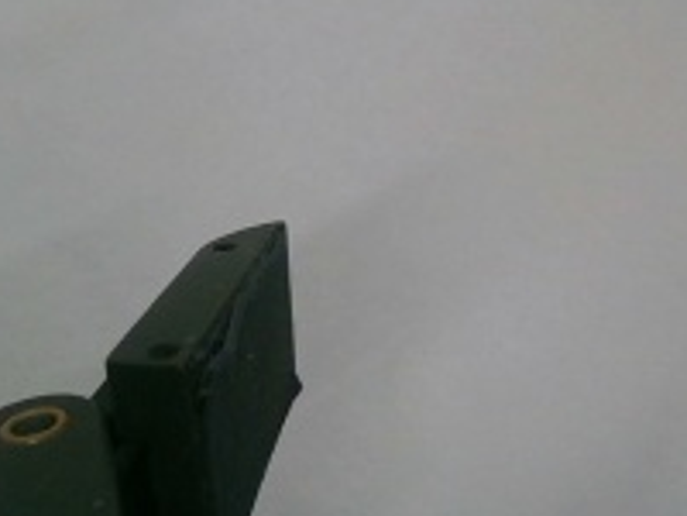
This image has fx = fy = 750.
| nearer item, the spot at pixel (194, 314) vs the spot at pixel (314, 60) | the spot at pixel (194, 314) |
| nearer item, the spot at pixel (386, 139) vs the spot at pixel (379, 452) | the spot at pixel (379, 452) |
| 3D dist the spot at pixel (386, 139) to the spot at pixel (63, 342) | 3.5 in |
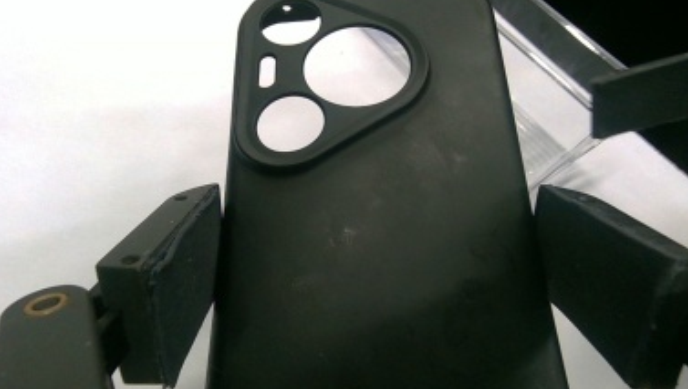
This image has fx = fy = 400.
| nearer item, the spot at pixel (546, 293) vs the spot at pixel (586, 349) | the spot at pixel (546, 293) |
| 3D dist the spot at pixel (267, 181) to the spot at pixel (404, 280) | 1.5 in |
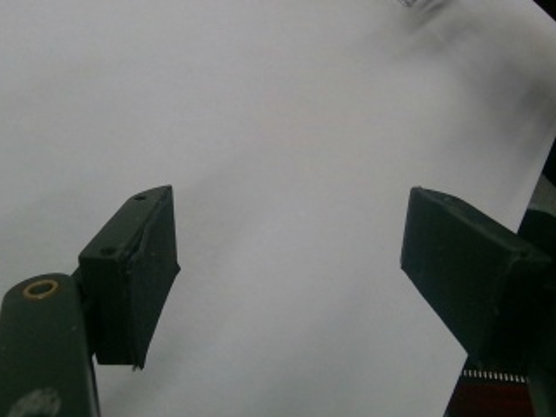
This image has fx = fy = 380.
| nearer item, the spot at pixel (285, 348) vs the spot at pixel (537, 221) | the spot at pixel (285, 348) |
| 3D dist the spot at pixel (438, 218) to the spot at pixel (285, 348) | 3.8 in |
